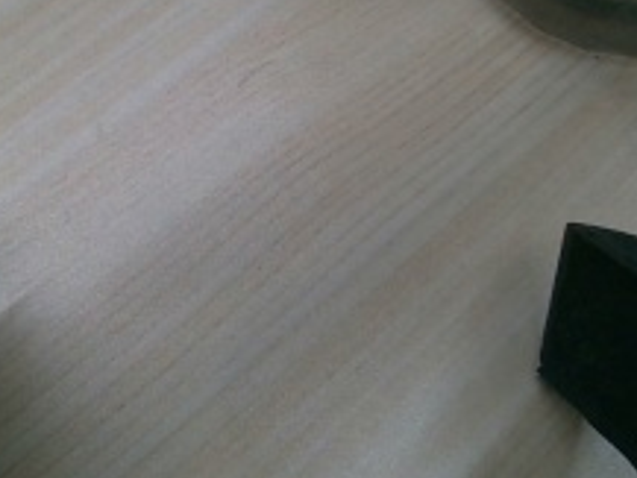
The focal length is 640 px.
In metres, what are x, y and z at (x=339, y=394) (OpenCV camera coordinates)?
(0.003, 0.024, 0.103)

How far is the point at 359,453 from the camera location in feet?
0.33

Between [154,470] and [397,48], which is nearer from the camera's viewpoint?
[154,470]

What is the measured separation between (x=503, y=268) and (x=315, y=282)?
0.107 ft

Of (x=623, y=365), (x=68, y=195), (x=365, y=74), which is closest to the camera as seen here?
(x=623, y=365)

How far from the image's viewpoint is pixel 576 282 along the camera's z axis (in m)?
0.09

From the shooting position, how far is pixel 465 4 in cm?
14.2

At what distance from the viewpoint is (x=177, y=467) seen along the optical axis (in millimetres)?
94

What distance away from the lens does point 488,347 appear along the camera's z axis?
4.35 inches

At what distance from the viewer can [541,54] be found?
0.14 metres

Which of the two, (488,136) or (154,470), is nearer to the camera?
(154,470)

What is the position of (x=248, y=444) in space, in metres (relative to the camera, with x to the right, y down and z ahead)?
(-0.011, 0.031, 0.097)

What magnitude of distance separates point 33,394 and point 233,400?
0.103 ft

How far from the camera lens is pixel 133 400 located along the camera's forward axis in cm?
9.7

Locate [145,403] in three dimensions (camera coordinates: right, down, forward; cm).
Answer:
(-2.7, 2.6, 9.7)

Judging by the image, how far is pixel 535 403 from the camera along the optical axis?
0.11 m

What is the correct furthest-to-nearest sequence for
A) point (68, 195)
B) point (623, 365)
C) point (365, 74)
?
point (365, 74)
point (68, 195)
point (623, 365)

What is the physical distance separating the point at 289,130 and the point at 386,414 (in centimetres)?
5.4

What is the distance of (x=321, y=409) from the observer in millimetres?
102

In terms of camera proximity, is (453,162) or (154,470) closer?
(154,470)

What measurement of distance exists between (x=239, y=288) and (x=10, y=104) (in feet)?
0.19
